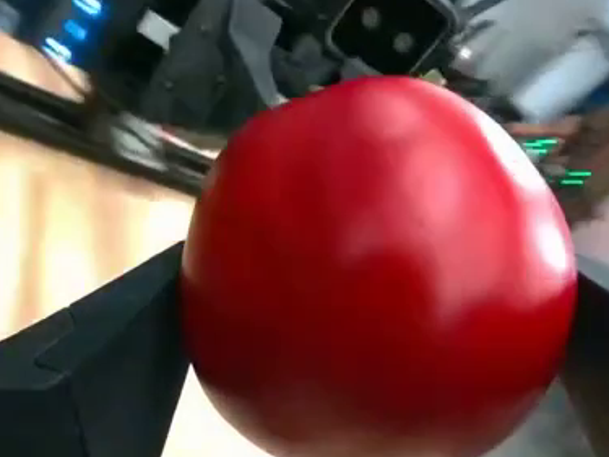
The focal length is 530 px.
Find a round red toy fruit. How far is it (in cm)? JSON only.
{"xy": [380, 269], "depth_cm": 7.1}
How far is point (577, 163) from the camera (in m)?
3.622
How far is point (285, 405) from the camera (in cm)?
7.7
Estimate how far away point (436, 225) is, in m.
0.072
